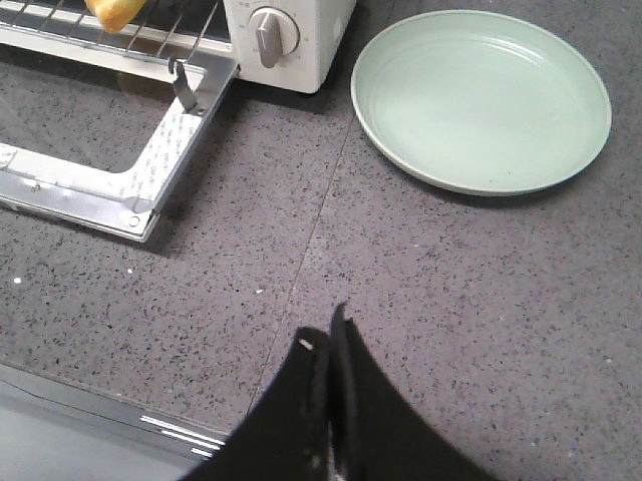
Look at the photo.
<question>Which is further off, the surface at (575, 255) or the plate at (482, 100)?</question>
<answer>plate at (482, 100)</answer>
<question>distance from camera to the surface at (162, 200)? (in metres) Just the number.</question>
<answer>0.321</answer>
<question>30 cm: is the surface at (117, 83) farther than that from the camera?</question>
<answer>Yes</answer>
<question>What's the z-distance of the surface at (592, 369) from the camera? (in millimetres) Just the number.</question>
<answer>300</answer>
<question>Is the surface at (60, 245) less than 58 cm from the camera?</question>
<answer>Yes</answer>
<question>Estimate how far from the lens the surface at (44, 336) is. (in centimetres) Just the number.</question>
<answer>31.1</answer>
